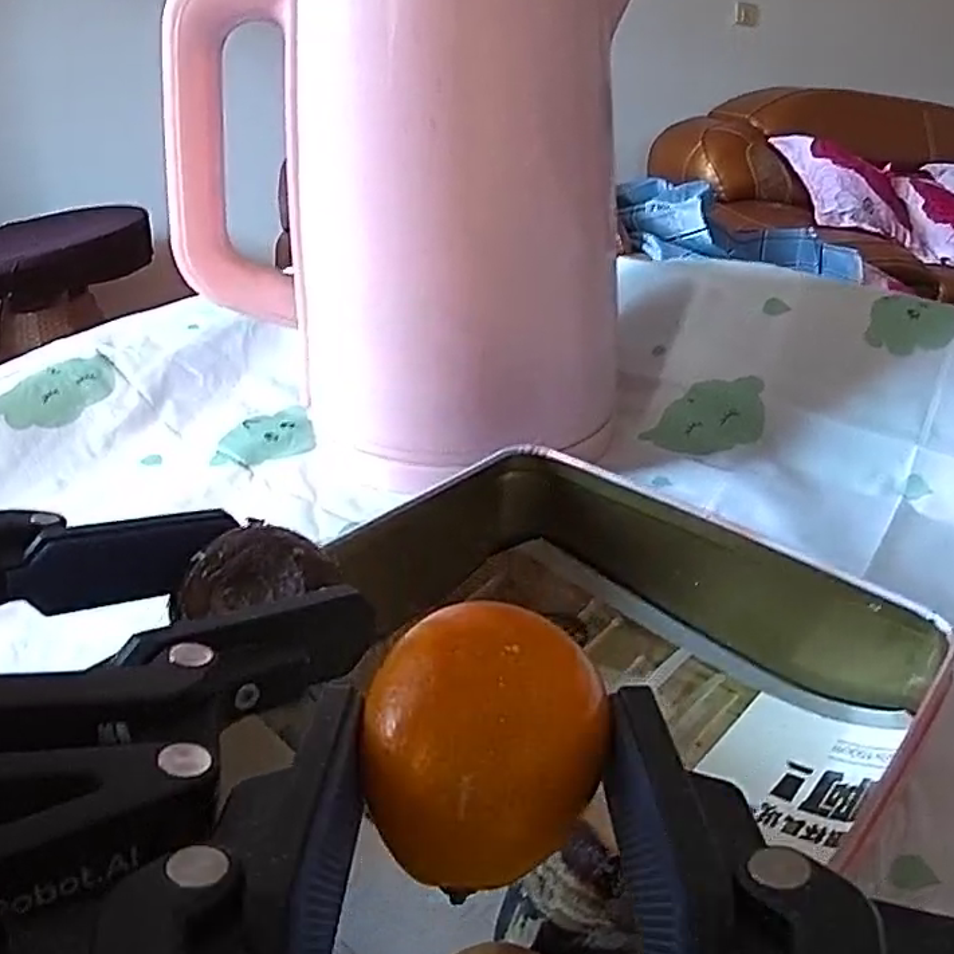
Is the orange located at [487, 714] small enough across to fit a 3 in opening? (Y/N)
Y
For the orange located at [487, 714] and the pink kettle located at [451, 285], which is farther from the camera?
The pink kettle
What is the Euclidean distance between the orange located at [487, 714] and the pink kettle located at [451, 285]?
21.8 cm
